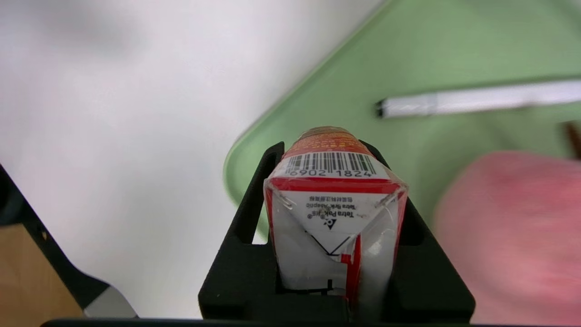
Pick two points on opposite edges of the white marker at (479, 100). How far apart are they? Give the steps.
Physical size ≈ 1.6 cm
Endpoints: (478, 87), (480, 111)
Size in pixels = √((480 − 478)² + (111 − 87)²) = 24 px
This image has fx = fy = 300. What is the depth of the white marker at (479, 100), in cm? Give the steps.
Distance from the camera = focal length × physical size / size in pixels = 300 × 1.6 / 24 = 20.0 cm
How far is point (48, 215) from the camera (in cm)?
27.8
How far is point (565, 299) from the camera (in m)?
0.131
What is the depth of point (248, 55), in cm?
24.5
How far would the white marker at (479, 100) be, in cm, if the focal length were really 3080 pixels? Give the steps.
Distance from the camera = focal length × physical size / size in pixels = 3080 × 1.6 / 24 = 205.3 cm
